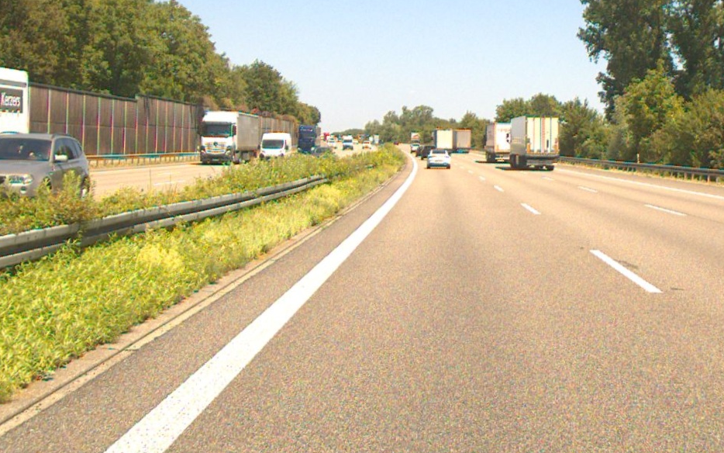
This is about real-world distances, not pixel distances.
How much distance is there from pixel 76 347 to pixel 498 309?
428 cm

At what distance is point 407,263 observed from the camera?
56.4 feet

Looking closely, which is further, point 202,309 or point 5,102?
point 5,102

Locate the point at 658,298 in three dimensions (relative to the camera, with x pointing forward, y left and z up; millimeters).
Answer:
(13121, -3142, -729)

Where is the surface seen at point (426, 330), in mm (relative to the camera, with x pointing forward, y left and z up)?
(10912, -562, -850)

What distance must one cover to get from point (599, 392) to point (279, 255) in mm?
11201

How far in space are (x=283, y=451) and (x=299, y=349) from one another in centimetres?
332

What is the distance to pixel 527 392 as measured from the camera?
26.3 feet

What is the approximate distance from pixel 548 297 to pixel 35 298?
530 cm

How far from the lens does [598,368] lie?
8.90m

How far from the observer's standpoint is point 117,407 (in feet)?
25.6

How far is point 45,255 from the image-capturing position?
13.1 meters

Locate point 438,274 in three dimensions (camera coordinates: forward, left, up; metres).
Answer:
(15.67, -0.95, -0.57)

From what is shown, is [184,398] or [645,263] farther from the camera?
[645,263]

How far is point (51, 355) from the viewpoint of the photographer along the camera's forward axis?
29.6 feet

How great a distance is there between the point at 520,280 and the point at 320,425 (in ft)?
26.6

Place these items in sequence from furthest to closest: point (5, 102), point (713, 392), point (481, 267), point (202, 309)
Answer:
point (5, 102) > point (481, 267) > point (202, 309) > point (713, 392)

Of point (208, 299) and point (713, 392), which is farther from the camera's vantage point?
point (208, 299)

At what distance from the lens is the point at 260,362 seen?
9.30m

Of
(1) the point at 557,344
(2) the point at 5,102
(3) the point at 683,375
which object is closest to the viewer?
(3) the point at 683,375

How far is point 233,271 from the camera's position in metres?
16.3

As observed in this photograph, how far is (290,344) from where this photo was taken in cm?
1009

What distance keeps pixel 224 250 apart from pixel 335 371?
23.9ft
